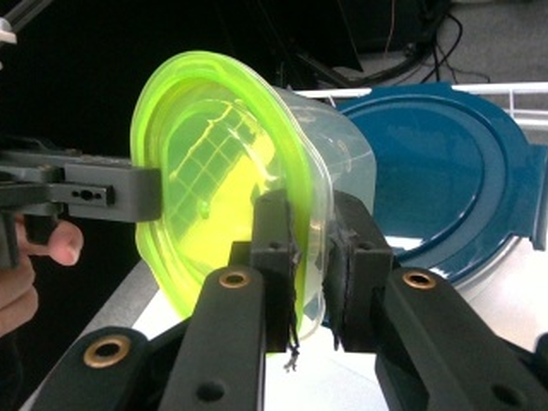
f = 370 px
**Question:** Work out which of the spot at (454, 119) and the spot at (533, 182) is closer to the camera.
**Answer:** The spot at (533, 182).

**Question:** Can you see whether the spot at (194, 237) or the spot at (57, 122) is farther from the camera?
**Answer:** The spot at (57, 122).

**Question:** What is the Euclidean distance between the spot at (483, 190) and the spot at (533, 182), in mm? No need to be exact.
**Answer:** 20 mm.

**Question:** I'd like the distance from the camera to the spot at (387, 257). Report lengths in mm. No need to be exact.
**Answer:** 75 mm.

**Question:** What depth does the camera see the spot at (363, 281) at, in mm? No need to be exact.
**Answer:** 76 mm.

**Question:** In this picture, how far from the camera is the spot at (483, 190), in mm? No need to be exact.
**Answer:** 176 mm.

